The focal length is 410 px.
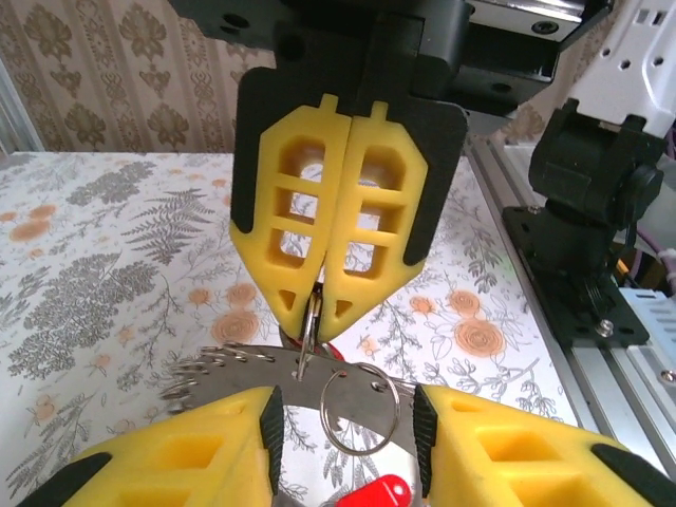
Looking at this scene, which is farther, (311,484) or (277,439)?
(311,484)

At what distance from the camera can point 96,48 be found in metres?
0.599

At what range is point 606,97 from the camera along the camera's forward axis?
294mm

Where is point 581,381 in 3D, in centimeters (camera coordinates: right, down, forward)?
(17.8, 9.5, 30.2)

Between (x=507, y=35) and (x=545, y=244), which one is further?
(x=545, y=244)

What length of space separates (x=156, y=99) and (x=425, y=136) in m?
0.665

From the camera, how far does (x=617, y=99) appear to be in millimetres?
289

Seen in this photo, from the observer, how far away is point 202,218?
48.4cm

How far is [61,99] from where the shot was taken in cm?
65.2

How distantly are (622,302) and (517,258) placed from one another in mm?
98

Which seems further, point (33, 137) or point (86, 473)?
point (33, 137)

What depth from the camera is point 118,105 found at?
2.133 ft

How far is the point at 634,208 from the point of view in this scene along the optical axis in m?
0.302

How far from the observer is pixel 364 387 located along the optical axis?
11.4 centimetres

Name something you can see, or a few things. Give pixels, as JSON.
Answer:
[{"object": "keyring", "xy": [397, 409]}, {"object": "red-headed key", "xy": [378, 494]}]

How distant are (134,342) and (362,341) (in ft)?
0.614

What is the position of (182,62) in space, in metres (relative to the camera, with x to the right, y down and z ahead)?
(-0.236, -0.283, 0.603)

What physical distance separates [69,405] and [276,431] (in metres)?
0.283
